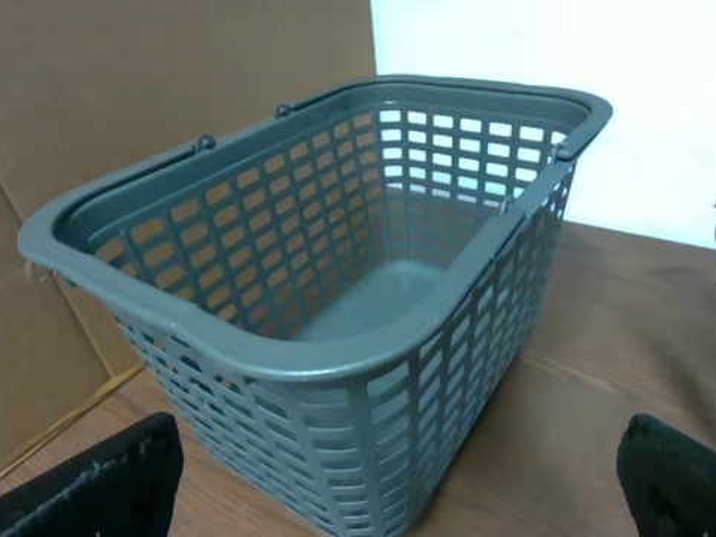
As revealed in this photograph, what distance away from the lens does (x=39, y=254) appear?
11.37 inches

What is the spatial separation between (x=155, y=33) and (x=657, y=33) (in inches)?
23.60

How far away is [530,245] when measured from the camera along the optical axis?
1.192ft

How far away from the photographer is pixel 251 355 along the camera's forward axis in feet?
0.662

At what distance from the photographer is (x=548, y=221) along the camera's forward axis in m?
0.381

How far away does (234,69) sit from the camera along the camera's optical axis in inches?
23.60

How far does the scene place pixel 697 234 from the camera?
2.244 feet

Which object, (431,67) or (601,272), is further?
(431,67)

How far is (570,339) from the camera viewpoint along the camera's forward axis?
22.46 inches

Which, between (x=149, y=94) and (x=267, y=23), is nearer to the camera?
(x=149, y=94)

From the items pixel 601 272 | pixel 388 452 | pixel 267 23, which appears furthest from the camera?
pixel 601 272

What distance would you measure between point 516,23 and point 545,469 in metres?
0.596

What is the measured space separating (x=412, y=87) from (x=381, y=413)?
40.4 centimetres

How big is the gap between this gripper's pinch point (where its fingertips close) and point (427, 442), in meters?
0.255

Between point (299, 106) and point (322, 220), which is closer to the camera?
point (299, 106)

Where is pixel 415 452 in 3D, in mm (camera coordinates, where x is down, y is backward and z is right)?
(121, -316, 38)

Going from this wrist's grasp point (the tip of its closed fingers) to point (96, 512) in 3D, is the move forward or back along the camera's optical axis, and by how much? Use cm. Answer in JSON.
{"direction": "back", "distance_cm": 2.0}

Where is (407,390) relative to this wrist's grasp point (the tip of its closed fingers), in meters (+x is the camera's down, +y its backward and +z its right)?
(0.036, -0.182, 0.022)

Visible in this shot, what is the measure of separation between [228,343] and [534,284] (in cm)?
32.4

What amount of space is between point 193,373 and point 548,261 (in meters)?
0.332

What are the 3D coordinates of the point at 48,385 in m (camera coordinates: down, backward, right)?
(0.122, -0.525, -0.320)

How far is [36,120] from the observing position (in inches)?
17.62

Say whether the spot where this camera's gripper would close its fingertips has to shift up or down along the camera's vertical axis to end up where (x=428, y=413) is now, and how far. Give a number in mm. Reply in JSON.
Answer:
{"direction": "down", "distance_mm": 63}

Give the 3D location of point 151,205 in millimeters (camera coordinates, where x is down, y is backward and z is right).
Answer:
(-50, -396, -162)

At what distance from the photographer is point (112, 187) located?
0.372 metres

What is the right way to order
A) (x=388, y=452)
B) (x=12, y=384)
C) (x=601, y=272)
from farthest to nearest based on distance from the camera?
(x=601, y=272) > (x=12, y=384) > (x=388, y=452)

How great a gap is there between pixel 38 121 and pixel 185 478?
355mm
